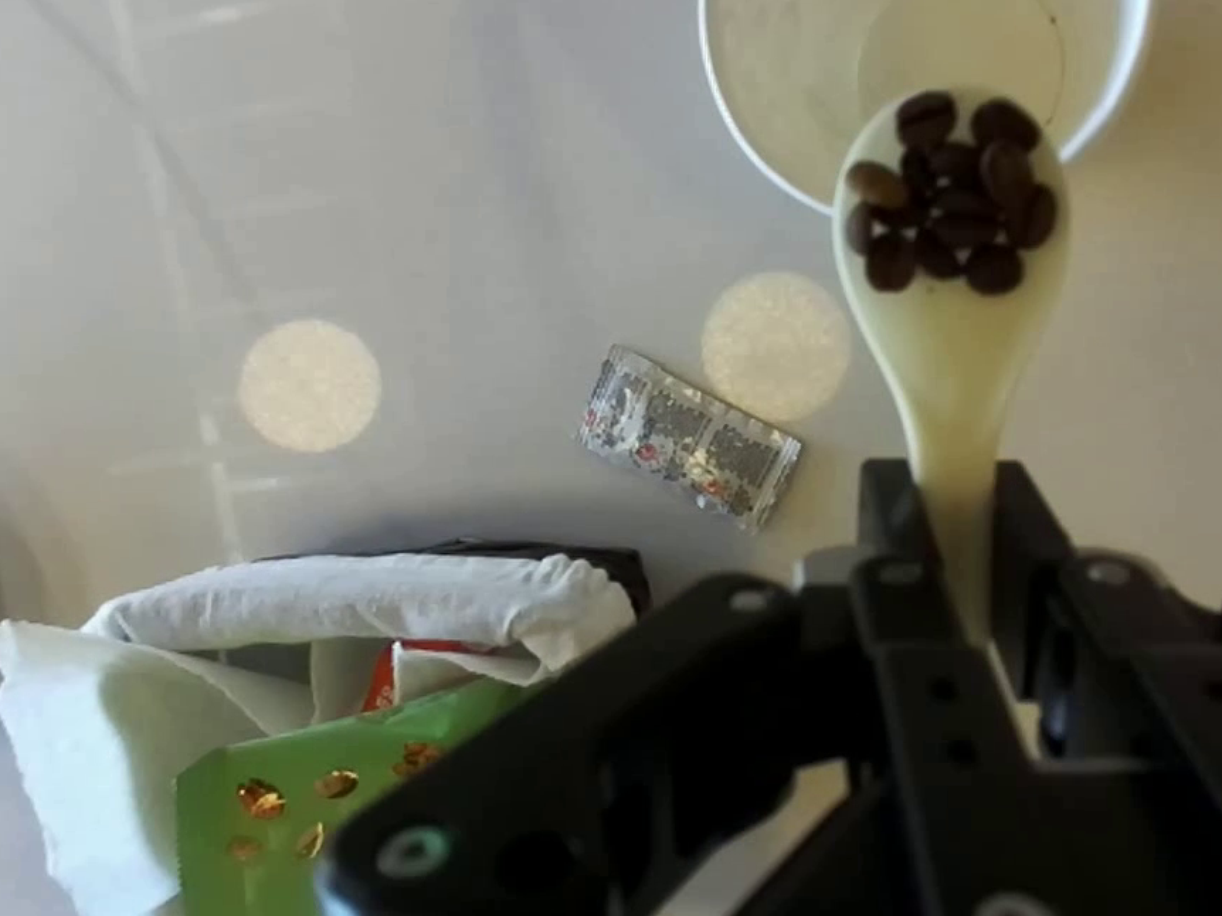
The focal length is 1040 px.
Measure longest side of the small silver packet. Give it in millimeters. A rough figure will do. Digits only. 75
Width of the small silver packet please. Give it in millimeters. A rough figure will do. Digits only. 34
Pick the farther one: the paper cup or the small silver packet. small silver packet
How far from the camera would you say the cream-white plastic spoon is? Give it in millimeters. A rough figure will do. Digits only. 156
